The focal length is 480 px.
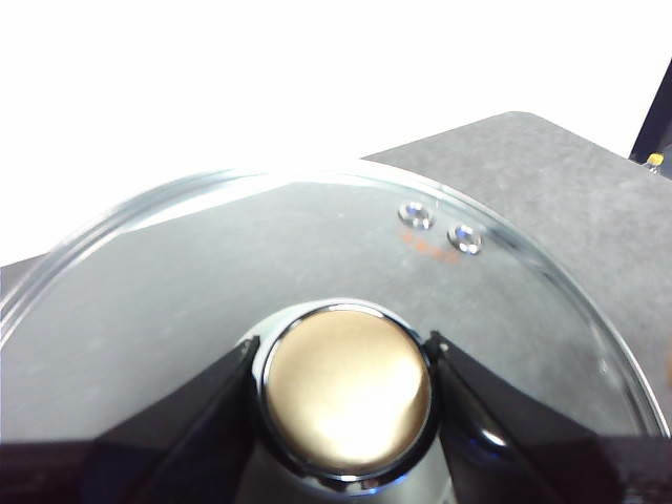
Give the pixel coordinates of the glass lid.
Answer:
(316,273)

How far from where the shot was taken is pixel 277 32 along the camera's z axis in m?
0.66

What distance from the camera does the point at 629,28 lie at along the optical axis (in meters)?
1.10

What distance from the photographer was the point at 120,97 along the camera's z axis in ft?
1.95

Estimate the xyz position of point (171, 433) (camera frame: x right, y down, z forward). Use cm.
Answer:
(-2.9, 3.0, 8.1)

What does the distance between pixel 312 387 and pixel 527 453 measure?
0.134 ft

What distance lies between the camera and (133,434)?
81 millimetres

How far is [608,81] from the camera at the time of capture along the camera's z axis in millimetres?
1187

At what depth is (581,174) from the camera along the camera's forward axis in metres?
0.87

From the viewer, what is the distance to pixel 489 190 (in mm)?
817

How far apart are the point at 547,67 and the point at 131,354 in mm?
974

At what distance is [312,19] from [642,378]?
62.7cm

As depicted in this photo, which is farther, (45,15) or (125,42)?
(125,42)

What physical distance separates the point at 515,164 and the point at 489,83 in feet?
0.62

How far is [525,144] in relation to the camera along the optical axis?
94.5 centimetres

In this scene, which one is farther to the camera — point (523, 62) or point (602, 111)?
point (602, 111)

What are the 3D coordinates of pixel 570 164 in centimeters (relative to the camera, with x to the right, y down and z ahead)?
(42.3, -16.5, 89.4)

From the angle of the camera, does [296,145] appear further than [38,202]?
Yes
